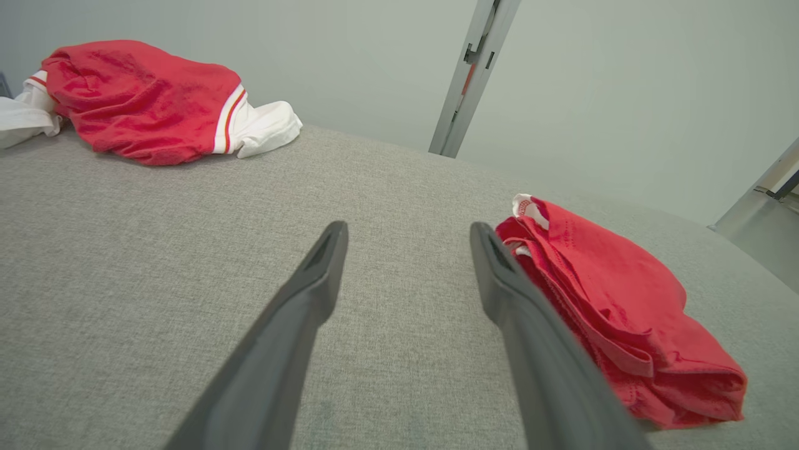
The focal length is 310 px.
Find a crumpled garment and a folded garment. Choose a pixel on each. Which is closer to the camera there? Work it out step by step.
Crumpled garment: pixel (143, 100), depth ≈ 27.4 cm
Folded garment: pixel (611, 306), depth ≈ 18.6 cm
Comparison: 18.6 < 27.4
Closer: folded garment
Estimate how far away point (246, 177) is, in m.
0.280
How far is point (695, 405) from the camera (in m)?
0.172
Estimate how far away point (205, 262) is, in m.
0.201
